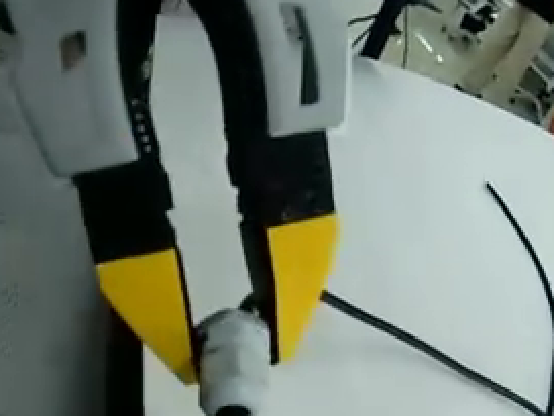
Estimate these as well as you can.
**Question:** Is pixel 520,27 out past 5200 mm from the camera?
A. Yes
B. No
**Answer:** B

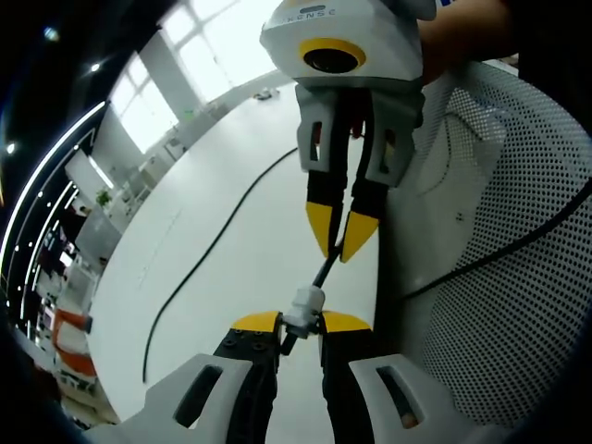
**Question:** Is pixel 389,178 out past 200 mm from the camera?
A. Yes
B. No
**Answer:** B

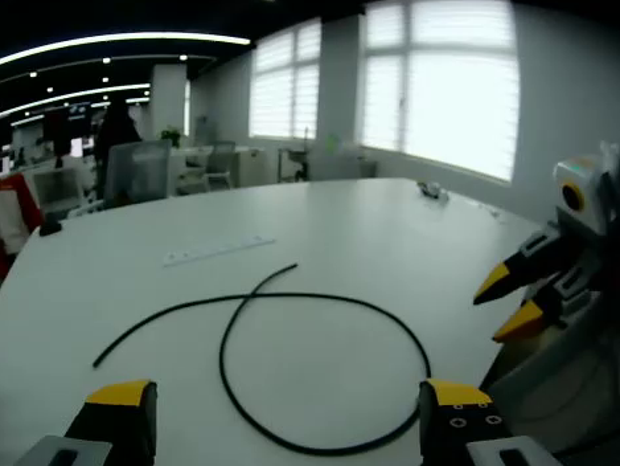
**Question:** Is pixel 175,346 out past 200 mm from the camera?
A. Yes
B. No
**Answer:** A

